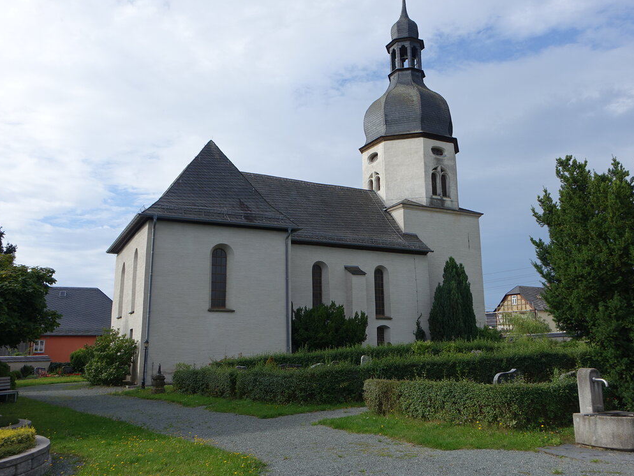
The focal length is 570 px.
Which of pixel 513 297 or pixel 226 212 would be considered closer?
pixel 226 212

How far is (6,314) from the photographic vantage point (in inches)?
429

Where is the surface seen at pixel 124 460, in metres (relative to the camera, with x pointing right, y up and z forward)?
(-2.66, -3.08, 7.99)

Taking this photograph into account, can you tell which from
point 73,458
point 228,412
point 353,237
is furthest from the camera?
point 353,237

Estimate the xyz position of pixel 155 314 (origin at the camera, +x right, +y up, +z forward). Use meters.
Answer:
(-5.91, -2.82, 21.03)

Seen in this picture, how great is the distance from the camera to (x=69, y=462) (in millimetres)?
8125

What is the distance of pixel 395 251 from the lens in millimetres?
28503

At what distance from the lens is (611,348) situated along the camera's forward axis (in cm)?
1066

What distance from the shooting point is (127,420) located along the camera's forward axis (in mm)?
12180

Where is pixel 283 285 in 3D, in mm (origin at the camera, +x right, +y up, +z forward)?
(-1377, -1956, 23519)

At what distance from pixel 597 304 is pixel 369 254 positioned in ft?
55.2

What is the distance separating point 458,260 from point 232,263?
13528 millimetres

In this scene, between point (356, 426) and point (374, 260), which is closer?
point (356, 426)

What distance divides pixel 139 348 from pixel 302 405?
9.73 metres

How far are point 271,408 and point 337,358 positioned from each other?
5391 millimetres

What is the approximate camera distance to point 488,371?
15.0 m

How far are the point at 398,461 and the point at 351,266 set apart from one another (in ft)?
63.5

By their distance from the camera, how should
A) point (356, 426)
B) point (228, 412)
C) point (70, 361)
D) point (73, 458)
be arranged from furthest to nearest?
point (70, 361) → point (228, 412) → point (356, 426) → point (73, 458)

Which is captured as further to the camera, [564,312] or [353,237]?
[353,237]

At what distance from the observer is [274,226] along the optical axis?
77.5 feet

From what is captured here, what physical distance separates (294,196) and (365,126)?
7123 millimetres

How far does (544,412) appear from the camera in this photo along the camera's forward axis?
32.7 feet

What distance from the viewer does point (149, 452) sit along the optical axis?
8.47 meters
